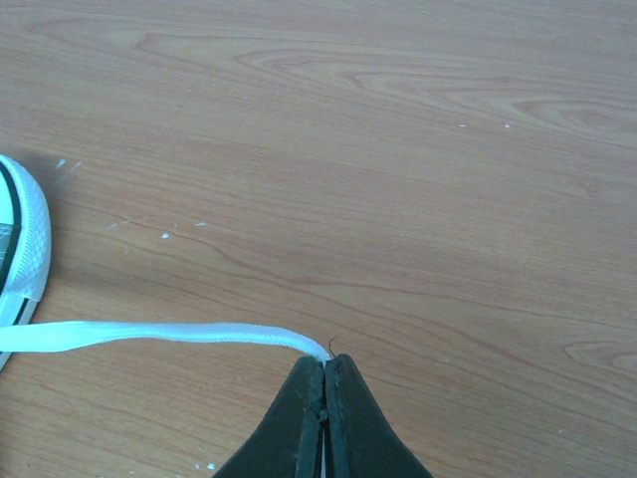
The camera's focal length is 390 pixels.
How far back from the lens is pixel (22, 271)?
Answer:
Approximately 8.7 inches.
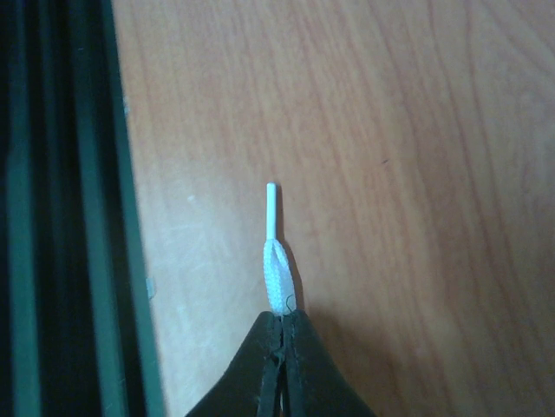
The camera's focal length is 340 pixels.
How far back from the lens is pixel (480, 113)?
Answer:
Approximately 4.1 inches.
